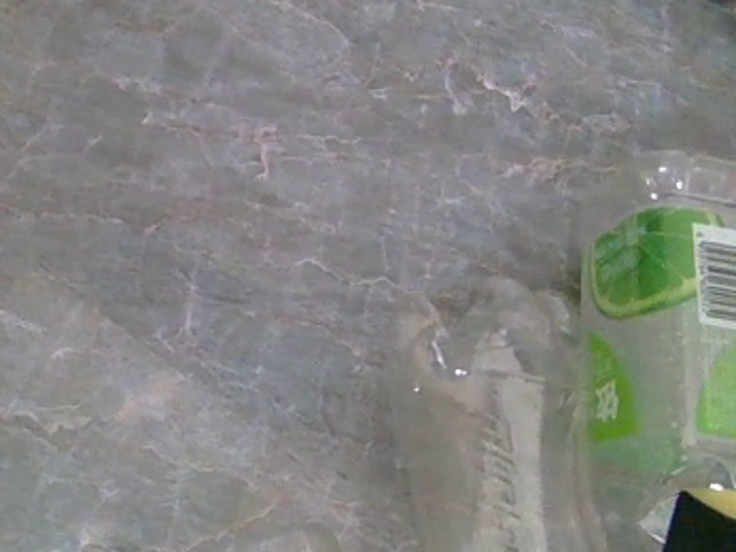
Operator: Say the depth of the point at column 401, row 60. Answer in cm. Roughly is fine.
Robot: 34 cm.
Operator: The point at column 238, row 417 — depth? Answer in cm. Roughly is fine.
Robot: 27 cm.
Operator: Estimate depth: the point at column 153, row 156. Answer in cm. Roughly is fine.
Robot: 30 cm.
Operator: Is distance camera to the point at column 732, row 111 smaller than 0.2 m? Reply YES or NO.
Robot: NO.
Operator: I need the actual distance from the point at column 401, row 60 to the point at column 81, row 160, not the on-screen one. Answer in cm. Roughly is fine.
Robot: 14 cm.
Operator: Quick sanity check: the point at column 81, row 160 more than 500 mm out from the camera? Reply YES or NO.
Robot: NO.
